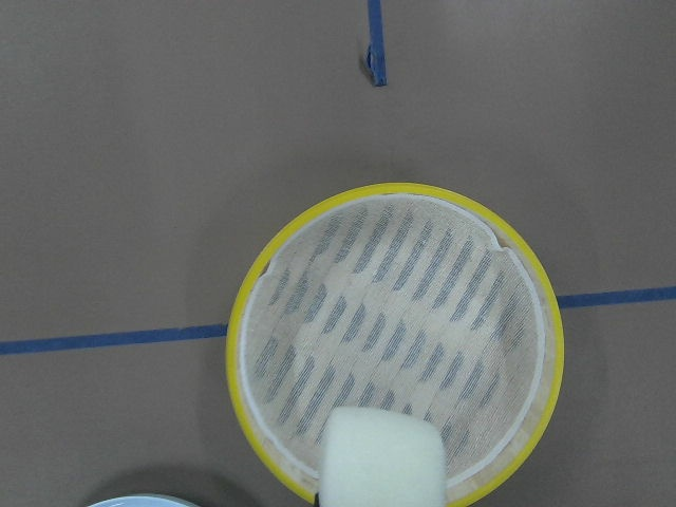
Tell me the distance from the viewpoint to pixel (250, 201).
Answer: around 374 mm
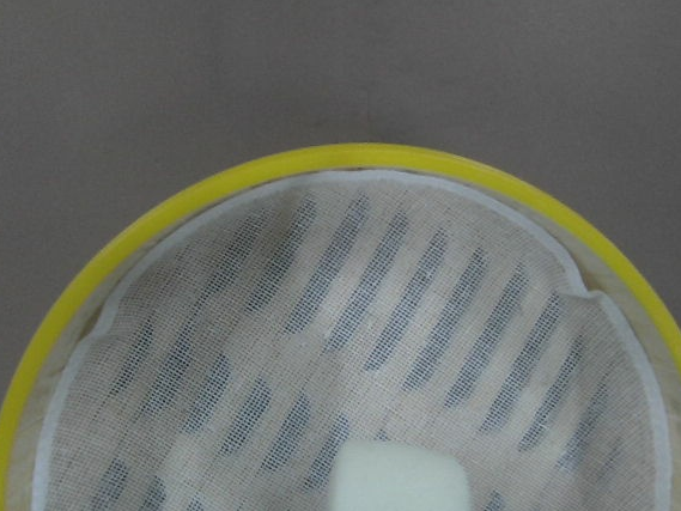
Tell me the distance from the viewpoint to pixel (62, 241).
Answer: around 218 mm
